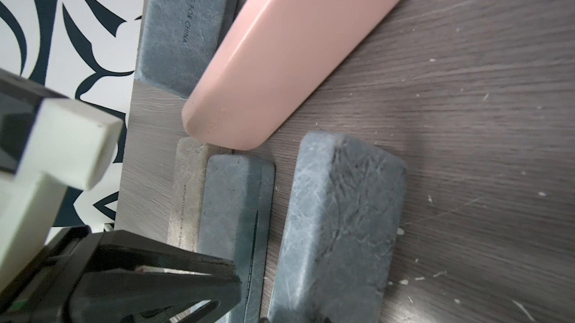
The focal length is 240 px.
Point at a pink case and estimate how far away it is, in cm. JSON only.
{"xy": [299, 27], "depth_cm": 12.3}
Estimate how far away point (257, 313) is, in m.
0.211
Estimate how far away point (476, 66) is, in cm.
12.3
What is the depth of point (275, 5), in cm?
10.7
